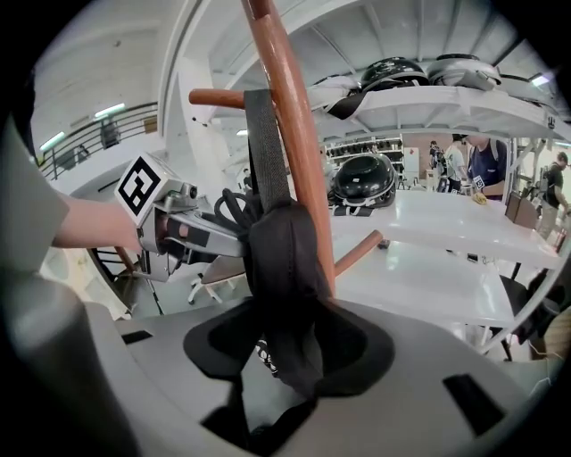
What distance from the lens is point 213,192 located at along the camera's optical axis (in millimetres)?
1064

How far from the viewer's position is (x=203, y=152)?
930 mm

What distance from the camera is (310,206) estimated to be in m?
0.135

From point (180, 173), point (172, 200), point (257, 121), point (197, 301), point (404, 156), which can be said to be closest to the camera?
point (257, 121)

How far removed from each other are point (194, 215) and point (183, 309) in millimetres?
1742

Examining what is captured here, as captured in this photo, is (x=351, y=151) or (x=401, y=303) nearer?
(x=401, y=303)

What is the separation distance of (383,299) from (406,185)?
160.13 inches

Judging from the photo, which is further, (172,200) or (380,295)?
(380,295)

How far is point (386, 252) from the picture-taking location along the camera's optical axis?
0.852 meters

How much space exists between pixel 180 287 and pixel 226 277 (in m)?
1.291

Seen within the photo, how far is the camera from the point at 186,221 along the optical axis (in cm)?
14.3

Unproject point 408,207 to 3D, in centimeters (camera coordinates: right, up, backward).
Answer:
(56.8, 10.4, -50.3)

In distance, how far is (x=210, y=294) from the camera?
4.321 ft

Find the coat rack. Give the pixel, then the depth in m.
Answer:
[283, 107], 0.094 m

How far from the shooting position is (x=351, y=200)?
0.559 metres

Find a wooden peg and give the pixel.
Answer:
(214, 96)

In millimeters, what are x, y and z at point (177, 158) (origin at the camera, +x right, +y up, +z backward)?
(-3016, 1988, -2910)

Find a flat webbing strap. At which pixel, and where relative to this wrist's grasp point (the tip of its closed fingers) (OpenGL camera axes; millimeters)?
(261, 147), offset (-13, 121, 6)

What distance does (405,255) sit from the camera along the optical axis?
754 mm

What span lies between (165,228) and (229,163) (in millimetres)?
918
